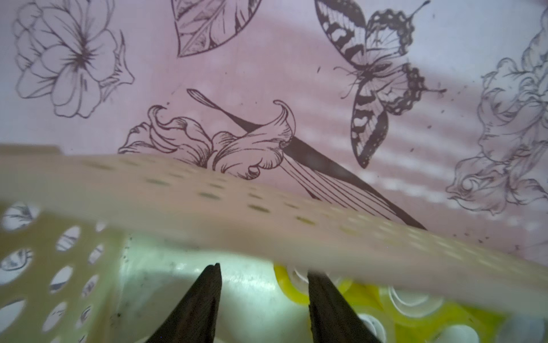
Moving straight along its axis, the tool tip reaches the level of the large tape roll at pixel (292,277) after 7 mm.
To point right at the large tape roll at pixel (292,277), I need to shift 15 mm right and 10 mm down.
